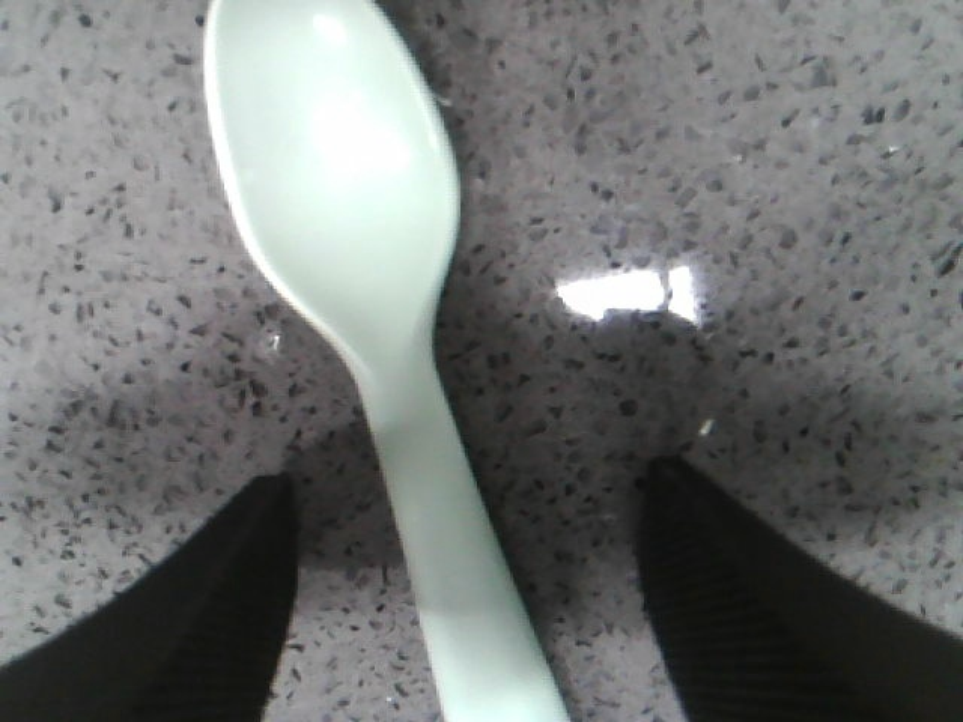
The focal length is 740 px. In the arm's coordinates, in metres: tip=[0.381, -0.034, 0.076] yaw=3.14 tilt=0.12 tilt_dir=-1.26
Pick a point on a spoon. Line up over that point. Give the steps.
Spoon: pixel (333, 149)
Spot straight below the gripper: (467, 515)
Offset right in the image ≈ -0.019 m
Offset up in the image ≈ 0.057 m
Image right, in the arm's axes = (cos(yaw), sin(yaw)) = (cos(3.14), sin(3.14)) = (-1.000, 0.002)
Image up, in the arm's axes = (-sin(yaw), cos(yaw)) = (-0.002, -1.000)
Move = offset right · image right + offset up · image up = -0.019 · (-1.000, 0.002) + 0.057 · (-0.002, -1.000) = (0.019, -0.057) m
New position = tip + move = (0.381, -0.034) + (0.019, -0.057) = (0.400, -0.091) m
Distance to move = √(0.019² + (-0.057)²) = 0.060 m
Lined up before moving (within 0.02 m)? 0.060 ≥ 0.02, so no
